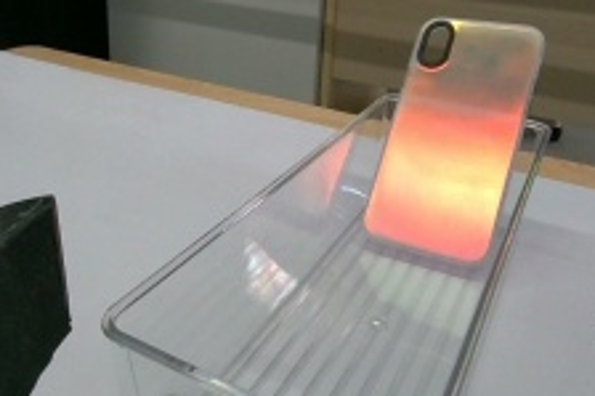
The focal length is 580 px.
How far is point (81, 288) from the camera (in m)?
0.293
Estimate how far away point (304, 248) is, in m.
0.293
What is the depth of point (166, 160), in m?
0.432
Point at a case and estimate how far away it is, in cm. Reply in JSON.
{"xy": [298, 333], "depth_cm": 26.7}
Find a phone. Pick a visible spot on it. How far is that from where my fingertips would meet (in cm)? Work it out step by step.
Where the fingertips would meet: pixel (325, 214), depth ≈ 11.2 cm
Phone: pixel (452, 147), depth ≈ 33.0 cm
Ahead = object depth − fingertip depth = 33.0 − 11.2 = 21.8 cm
Right of the fingertips ≈ 9.0 cm
Down from the fingertips ≈ -2.5 cm
Distance = √(ahead² + right² + down²) = √(21.8² + 9.0² + (-2.5)²) = 23.7 cm
